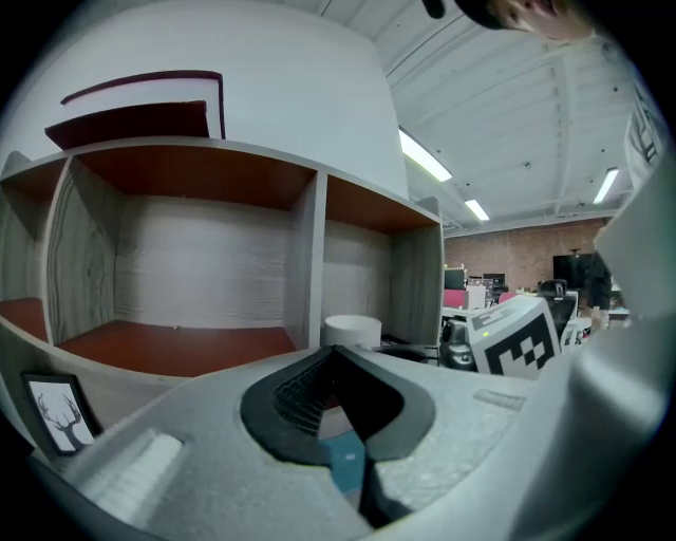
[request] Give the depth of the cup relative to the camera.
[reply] 19.2 cm
